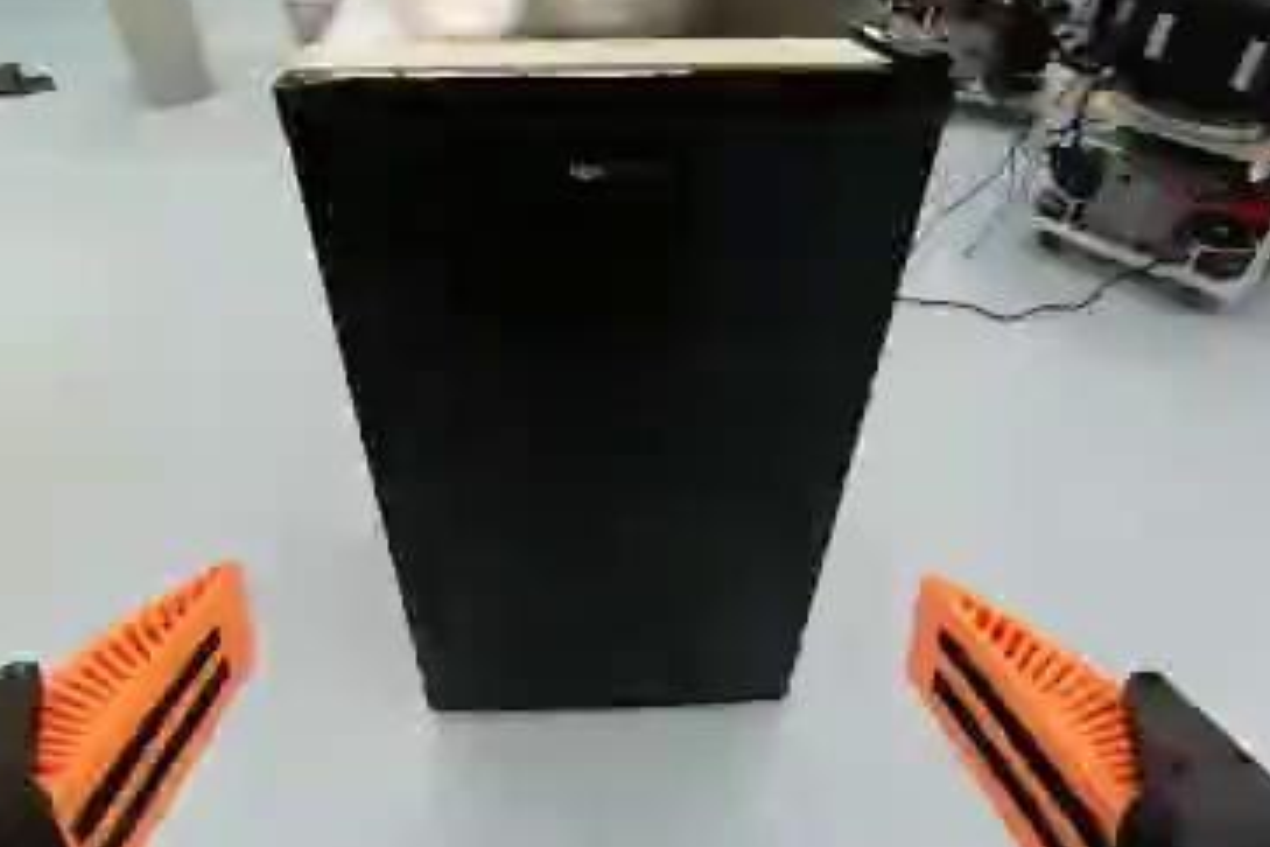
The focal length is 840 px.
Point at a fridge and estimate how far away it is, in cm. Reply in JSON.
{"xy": [617, 355], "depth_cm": 70.5}
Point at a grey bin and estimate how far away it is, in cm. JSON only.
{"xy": [155, 33], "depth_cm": 248.5}
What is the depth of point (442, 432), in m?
0.761
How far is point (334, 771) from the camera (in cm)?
99.6
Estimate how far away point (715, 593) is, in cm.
91.6
